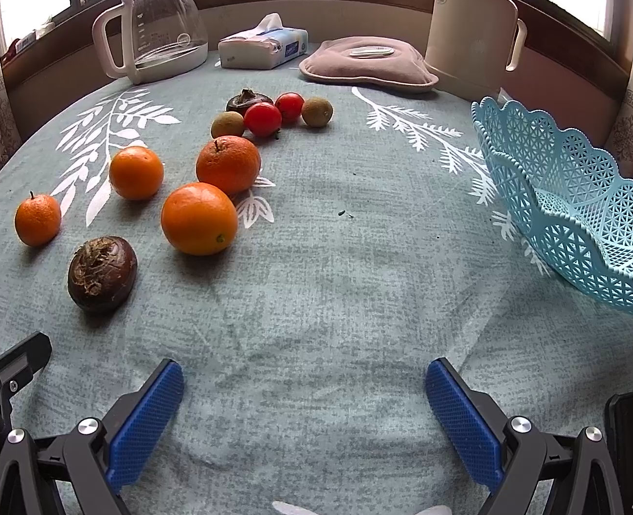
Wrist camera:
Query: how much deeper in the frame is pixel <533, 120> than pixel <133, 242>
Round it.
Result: 5 cm
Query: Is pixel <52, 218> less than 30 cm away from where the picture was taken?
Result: yes
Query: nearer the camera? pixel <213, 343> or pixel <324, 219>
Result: pixel <213, 343>
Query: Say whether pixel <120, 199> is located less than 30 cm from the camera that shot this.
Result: yes
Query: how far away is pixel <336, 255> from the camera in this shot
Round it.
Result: 15 cm
